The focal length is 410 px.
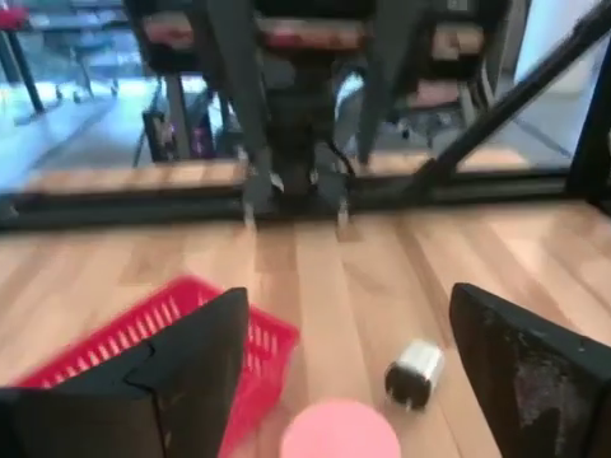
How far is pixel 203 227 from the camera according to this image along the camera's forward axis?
48.4 cm

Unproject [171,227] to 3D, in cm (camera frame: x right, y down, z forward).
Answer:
(-15.7, -0.2, 48.7)

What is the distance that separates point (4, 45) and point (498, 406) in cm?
523.7

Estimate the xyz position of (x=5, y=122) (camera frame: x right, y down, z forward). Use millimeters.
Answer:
(-2755, -977, 3840)

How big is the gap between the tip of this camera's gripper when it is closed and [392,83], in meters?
0.112

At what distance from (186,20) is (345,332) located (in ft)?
0.800

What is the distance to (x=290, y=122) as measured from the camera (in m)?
0.428

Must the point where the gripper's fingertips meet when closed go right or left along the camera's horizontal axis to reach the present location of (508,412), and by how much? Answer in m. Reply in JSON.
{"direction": "right", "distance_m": 0.027}

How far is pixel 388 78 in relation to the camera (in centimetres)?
17.9

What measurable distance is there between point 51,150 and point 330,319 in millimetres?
3569

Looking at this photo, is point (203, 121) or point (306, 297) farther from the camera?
point (203, 121)

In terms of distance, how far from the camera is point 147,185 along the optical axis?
584 mm

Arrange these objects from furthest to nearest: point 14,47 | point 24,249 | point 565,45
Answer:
point 14,47 → point 24,249 → point 565,45

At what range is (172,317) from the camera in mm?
307

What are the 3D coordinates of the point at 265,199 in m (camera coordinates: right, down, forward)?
(-0.047, -0.035, 0.489)

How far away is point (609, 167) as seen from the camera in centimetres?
47.6

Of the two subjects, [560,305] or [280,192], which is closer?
[560,305]

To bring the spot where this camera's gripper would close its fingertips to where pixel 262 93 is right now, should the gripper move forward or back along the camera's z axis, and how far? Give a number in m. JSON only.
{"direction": "forward", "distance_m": 0.071}

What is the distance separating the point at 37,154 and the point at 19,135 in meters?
0.617

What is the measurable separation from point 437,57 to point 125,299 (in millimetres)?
324

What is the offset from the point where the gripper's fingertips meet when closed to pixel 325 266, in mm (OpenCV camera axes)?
(7, 17, 302)

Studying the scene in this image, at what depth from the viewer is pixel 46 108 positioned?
4219 millimetres

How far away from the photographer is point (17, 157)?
3.115 metres

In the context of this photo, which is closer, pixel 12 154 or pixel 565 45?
pixel 565 45

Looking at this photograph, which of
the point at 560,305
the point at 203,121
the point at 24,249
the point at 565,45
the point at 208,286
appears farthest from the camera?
the point at 203,121

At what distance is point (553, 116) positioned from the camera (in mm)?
3130

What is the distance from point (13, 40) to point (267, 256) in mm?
4906
